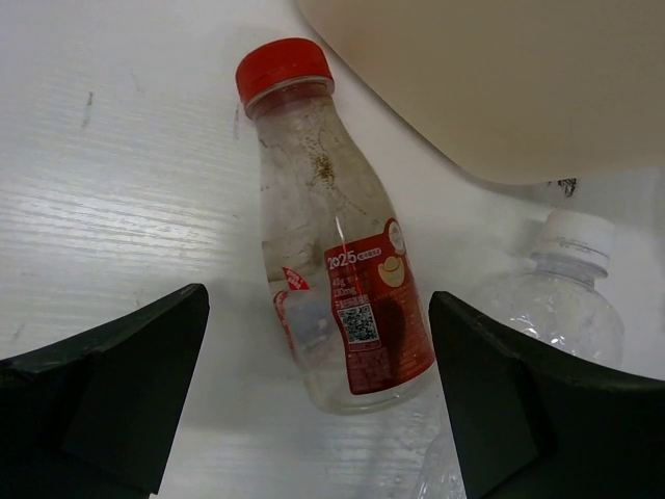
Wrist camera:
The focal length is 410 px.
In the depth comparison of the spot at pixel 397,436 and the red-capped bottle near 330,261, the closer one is the red-capped bottle near 330,261.
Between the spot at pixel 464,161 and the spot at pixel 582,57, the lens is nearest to the spot at pixel 582,57.
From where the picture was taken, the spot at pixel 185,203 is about 18.7 centimeters away.
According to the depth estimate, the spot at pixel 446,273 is 21.2 centimeters from the camera.
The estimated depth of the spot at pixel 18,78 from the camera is 17.4 centimeters.
